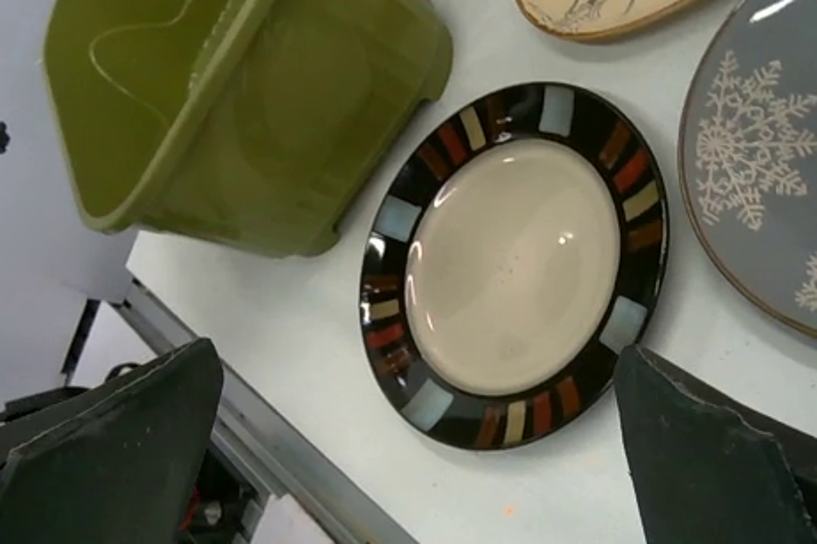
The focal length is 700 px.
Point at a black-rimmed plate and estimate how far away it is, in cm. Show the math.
Location: (513, 264)
Edge pixels: (429, 433), (597, 97)
Size in the image = sqrt((597 - 429)**2 + (433 - 97)**2) = 376 px
Physical size ~ 21.7 cm
Depth = focal length * physical size / size in the image = 700 * 21.7 / 376 = 40.4 cm
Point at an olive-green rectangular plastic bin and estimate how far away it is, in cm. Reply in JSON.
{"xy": [241, 52], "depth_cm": 39.1}
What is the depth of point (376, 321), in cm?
46.9
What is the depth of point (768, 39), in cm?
34.2
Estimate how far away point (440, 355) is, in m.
0.442
